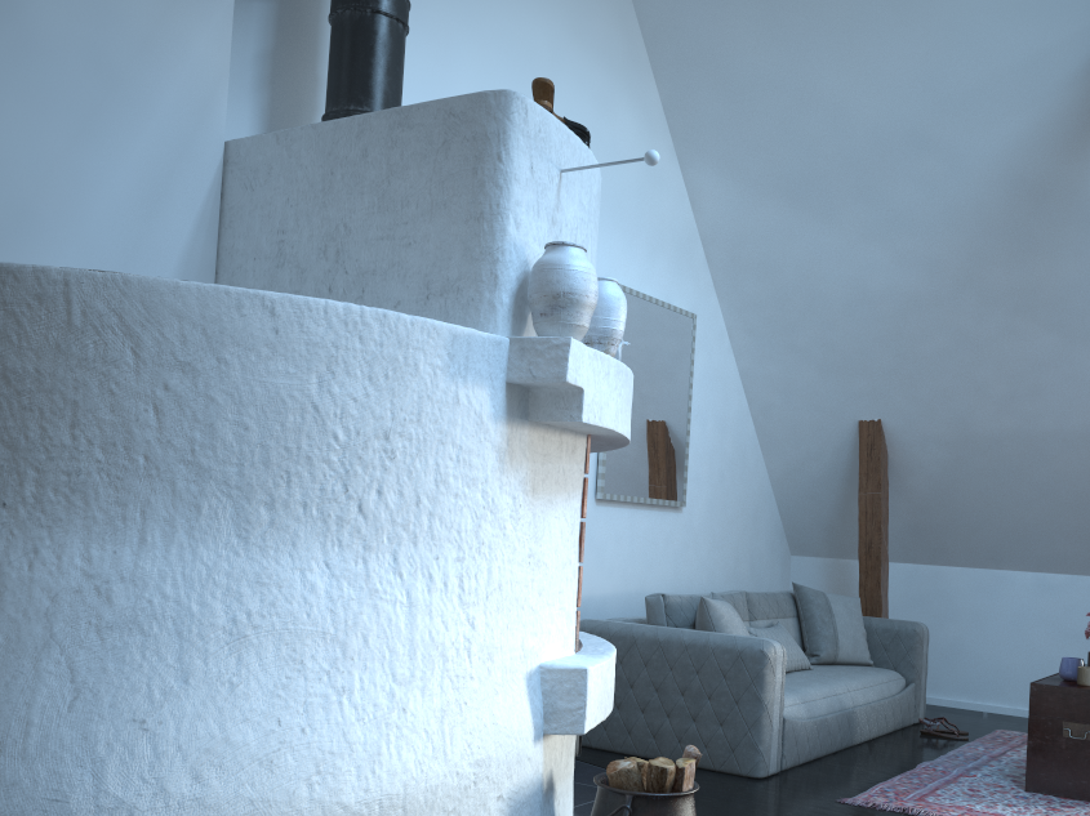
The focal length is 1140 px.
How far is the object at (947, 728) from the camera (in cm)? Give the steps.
Opposite edges: (920, 728), (968, 732)
True size ≈ 28.0 cm
Size in pixels = √((968 - 920)² + (732 - 728)²) = 48 px
Distance from the camera = focal length · true size / size in pixels = 1140 · 28.0 / 48 = 665.0 cm
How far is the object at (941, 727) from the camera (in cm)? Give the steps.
Opposite edges: (920, 726), (968, 732)
True size ≈ 27.4 cm
Size in pixels = √((968 - 920)² + (732 - 726)²) = 48 px
Distance from the camera = focal length · true size / size in pixels = 1140 · 27.4 / 48 = 650.8 cm
